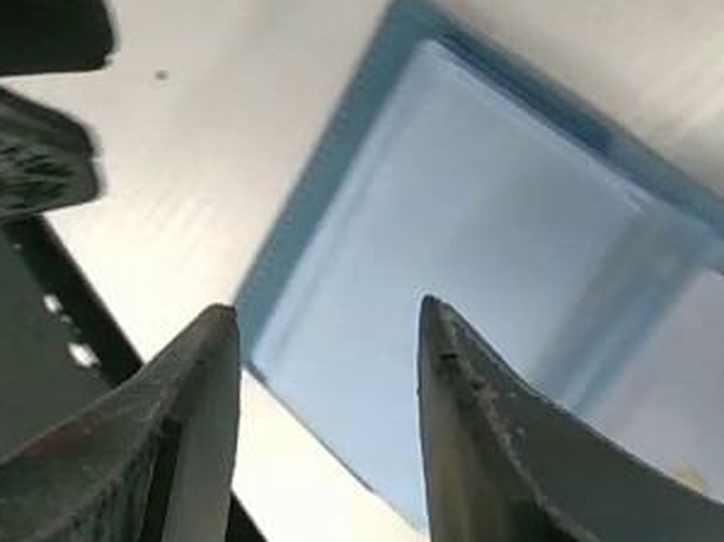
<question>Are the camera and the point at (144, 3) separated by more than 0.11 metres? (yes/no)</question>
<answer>Yes.</answer>
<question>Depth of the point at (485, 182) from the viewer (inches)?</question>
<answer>7.7 inches from the camera.</answer>
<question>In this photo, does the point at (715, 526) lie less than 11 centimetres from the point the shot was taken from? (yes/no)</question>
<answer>Yes.</answer>
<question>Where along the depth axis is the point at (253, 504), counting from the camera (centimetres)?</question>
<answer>26.2 centimetres or so.</answer>
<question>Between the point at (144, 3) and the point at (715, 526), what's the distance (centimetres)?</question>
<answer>About 21.3 centimetres, straight-line.</answer>
